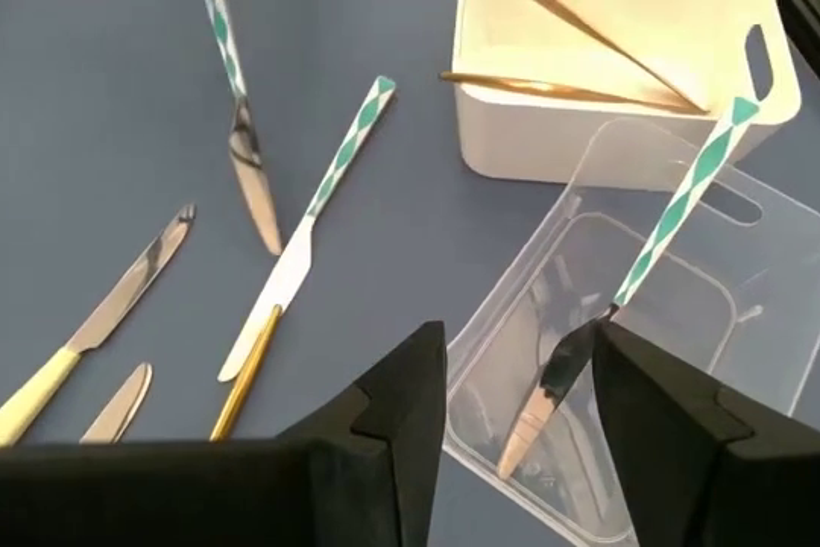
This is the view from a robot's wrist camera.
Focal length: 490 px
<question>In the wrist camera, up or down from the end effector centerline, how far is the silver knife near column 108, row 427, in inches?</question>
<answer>down by 4.4 inches</answer>
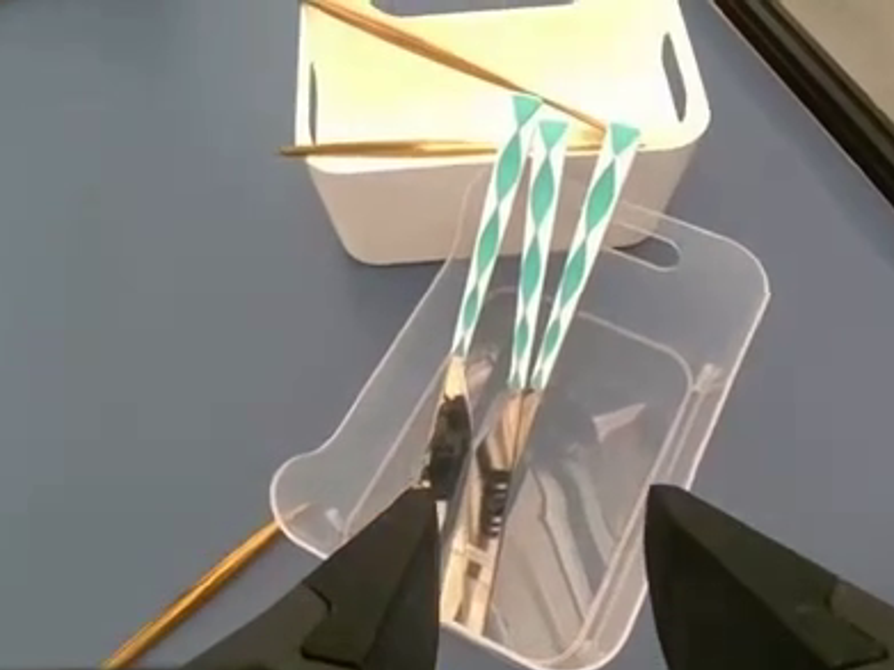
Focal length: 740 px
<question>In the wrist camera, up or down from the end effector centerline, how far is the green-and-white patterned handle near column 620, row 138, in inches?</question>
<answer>up by 2.1 inches</answer>
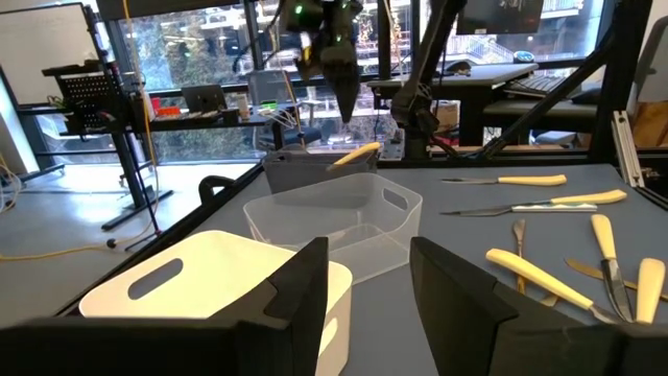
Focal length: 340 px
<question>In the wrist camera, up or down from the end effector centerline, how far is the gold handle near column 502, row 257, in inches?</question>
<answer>down by 5.8 inches</answer>
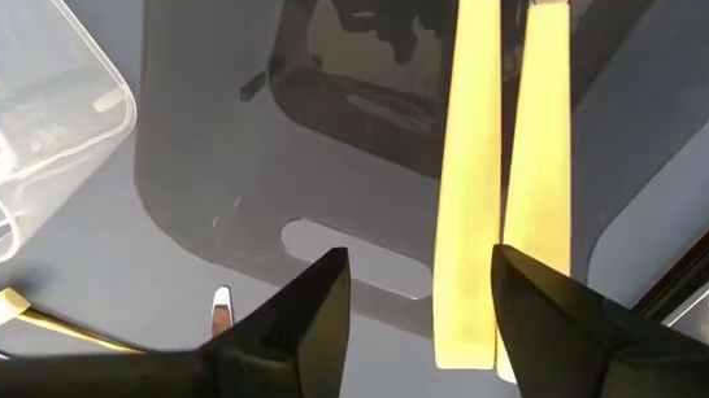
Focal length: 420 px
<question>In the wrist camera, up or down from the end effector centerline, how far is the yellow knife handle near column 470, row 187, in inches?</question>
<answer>up by 0.8 inches</answer>
